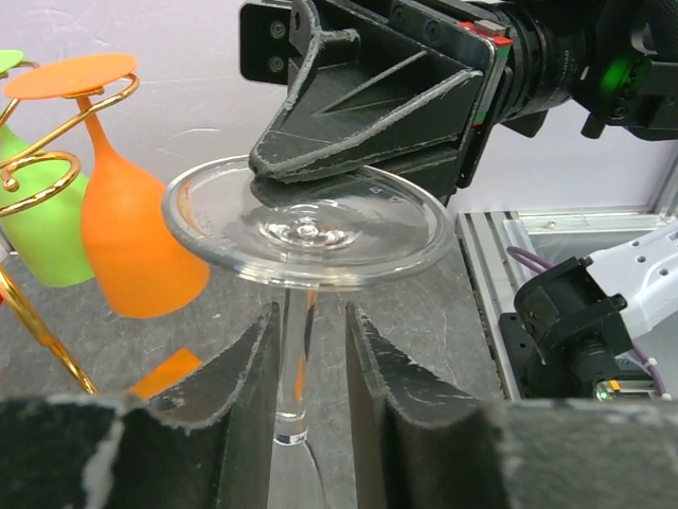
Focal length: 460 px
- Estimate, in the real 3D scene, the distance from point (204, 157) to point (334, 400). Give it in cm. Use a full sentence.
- In the real scene, point (204, 157) and point (334, 400) are separated by 38.5cm, point to point.
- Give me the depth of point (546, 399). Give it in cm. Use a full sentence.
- The image puts point (546, 399) at a depth of 44.8cm.
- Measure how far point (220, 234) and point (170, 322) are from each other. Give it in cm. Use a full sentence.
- In the real scene, point (220, 234) and point (170, 322) are separated by 51.9cm, point to point.
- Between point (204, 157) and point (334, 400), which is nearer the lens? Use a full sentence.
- From the camera's viewpoint, the closer of point (334, 400) and point (204, 157) is point (334, 400).
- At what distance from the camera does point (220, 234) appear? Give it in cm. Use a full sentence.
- Point (220, 234) has a depth from the camera of 10.2cm.
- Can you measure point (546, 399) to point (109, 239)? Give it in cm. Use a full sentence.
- distance from point (546, 399) to point (109, 239) is roughly 41.3cm
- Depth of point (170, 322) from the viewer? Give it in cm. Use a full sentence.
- In camera coordinates, point (170, 322) has a depth of 57.6cm.
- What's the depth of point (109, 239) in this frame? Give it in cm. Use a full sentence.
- The depth at point (109, 239) is 30.6cm.
